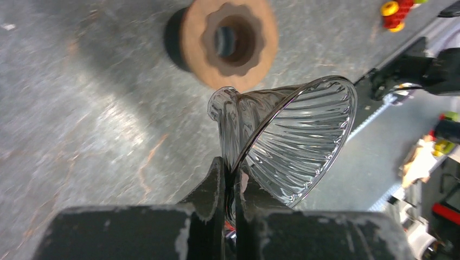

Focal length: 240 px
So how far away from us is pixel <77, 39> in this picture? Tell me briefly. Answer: Somewhere near 28.3 centimeters.
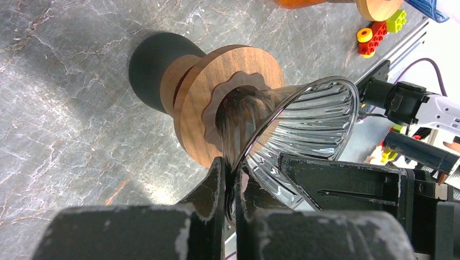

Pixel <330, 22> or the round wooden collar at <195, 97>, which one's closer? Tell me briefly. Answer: The nearer one is the round wooden collar at <195, 97>.
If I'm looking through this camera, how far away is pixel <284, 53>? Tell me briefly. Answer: Somewhere near 38.5 centimeters.
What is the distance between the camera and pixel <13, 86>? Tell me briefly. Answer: Somewhere near 20.7 centimeters.
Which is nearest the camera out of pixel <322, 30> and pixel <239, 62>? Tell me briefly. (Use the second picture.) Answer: It's pixel <239, 62>.
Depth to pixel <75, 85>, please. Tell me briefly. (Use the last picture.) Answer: That's 23.3 centimeters.
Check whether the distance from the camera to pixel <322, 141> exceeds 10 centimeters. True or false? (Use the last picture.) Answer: True
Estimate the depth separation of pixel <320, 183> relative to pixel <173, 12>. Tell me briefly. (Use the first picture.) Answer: About 28.3 centimeters.
